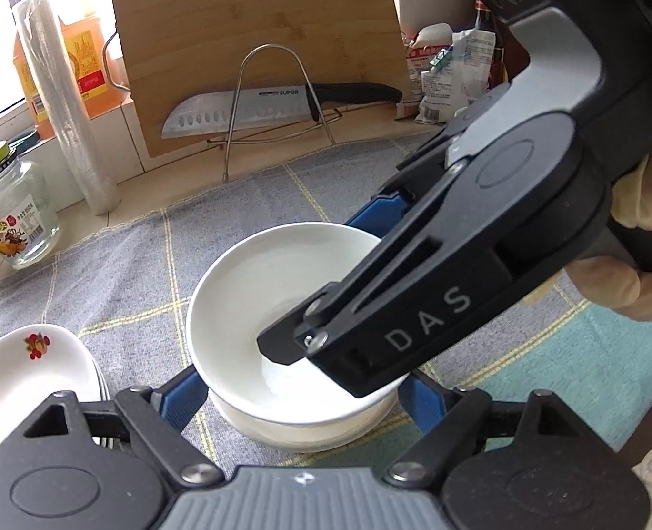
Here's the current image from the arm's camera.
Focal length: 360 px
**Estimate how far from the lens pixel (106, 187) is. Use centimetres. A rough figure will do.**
about 38 centimeters

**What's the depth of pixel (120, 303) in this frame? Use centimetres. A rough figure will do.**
about 27 centimeters

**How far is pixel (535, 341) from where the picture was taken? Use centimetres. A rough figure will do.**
about 23 centimeters

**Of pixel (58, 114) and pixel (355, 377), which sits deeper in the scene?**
pixel (58, 114)

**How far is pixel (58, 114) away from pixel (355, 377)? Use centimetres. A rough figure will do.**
about 42 centimeters

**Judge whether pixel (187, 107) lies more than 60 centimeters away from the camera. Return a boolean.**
false

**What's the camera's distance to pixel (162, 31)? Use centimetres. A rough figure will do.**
about 30 centimeters

